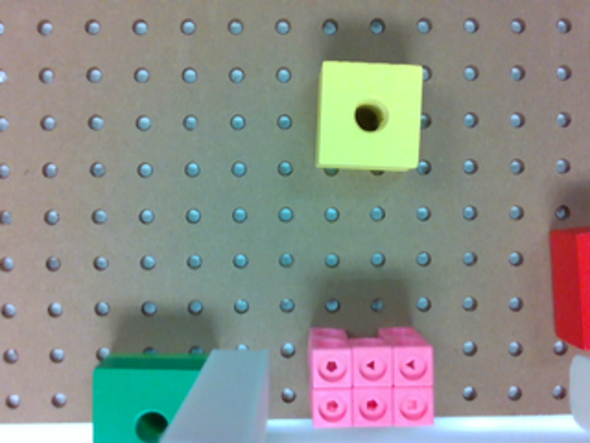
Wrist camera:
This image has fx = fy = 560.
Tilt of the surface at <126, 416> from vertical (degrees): 87
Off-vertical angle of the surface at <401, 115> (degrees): 88
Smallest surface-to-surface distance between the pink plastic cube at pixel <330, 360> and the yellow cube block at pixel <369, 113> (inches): 3.4
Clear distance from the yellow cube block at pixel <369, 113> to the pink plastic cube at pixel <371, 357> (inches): 3.3
